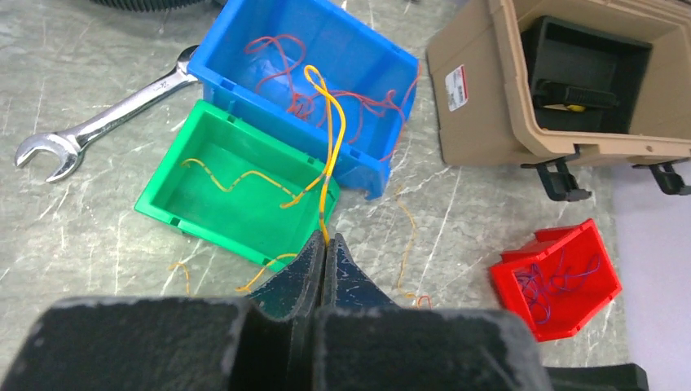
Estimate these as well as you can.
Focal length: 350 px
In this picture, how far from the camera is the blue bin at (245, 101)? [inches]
12.6 inches

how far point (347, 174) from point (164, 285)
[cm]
22.6 centimeters

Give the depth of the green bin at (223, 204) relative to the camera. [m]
0.400 meters

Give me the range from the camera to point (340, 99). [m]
0.483 meters

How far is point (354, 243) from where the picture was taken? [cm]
45.7 centimeters

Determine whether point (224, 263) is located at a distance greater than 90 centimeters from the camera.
no

